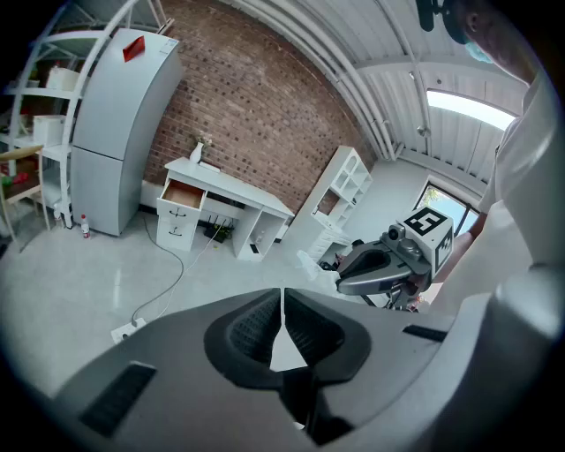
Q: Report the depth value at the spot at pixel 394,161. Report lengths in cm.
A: roughly 251.3 centimetres
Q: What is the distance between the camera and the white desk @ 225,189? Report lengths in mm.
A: roughly 1112 millimetres
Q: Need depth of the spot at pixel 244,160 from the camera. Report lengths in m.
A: roughly 1.663 metres
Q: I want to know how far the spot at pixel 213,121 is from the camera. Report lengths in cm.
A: roughly 122.1 centimetres
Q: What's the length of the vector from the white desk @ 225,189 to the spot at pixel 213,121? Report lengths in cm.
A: roughly 95.1 centimetres
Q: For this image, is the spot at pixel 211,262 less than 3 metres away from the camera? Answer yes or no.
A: yes
